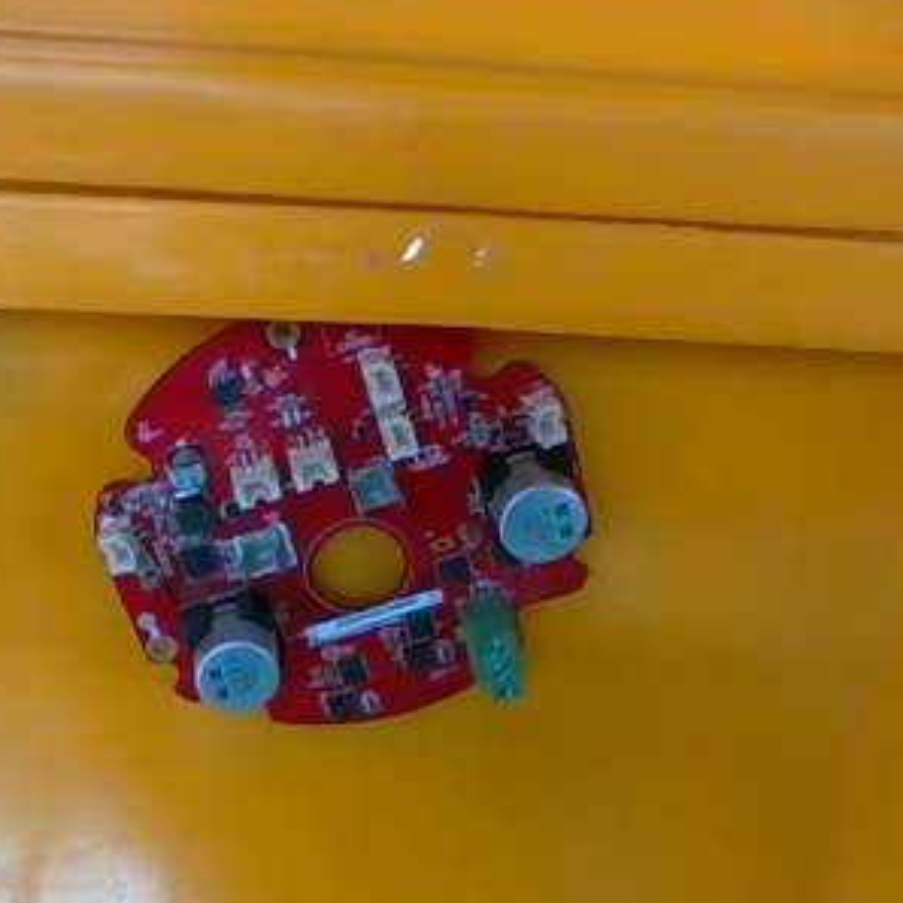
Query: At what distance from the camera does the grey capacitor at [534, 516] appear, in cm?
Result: 21.3 cm
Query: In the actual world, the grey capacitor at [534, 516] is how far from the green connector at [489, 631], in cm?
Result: 3.0 cm
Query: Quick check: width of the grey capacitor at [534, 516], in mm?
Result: 17 mm
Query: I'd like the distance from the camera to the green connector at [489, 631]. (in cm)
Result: 23.2 cm
